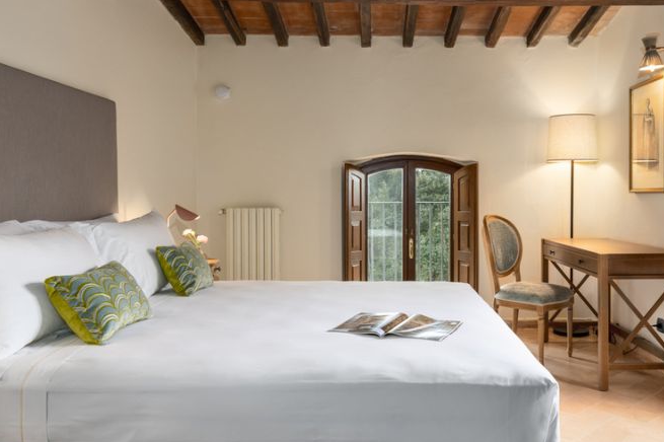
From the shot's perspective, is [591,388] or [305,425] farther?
[591,388]

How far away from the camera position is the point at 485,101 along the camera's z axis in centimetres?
509

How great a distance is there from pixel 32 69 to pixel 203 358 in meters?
1.84

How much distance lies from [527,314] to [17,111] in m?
4.28

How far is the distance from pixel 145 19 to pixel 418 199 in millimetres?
2745

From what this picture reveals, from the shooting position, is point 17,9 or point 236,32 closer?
point 17,9

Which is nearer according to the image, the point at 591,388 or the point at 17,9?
the point at 17,9

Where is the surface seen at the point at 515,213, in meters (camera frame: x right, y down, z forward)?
(1.69, -0.07, 5.13)

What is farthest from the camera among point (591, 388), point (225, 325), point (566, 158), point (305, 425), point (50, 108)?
point (566, 158)

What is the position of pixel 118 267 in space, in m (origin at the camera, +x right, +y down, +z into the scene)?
(-0.88, 0.19, 2.46)

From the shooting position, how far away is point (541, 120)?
5072 millimetres

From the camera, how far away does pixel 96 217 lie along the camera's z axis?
3398 mm

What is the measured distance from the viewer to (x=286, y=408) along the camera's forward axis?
68.8 inches

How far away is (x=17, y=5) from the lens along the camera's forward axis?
274 centimetres

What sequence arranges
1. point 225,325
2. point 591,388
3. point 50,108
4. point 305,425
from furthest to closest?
point 591,388 → point 50,108 → point 225,325 → point 305,425

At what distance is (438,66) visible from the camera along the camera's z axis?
5.11 m

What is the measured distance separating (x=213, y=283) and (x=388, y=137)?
2.44 metres

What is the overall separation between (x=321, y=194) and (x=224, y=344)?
3267 millimetres

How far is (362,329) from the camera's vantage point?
2.19 meters

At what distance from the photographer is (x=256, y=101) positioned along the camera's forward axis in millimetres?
5237

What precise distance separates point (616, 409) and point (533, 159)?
2.52 m

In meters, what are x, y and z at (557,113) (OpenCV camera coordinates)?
(2.06, -0.99, 5.03)

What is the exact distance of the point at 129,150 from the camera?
154 inches
